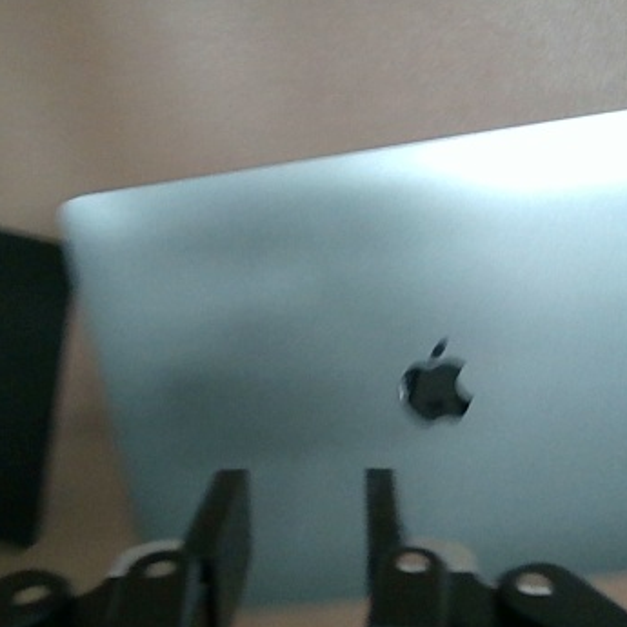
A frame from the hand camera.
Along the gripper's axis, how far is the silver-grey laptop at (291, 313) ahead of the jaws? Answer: 151 mm
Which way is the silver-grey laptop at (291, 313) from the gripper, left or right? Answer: left
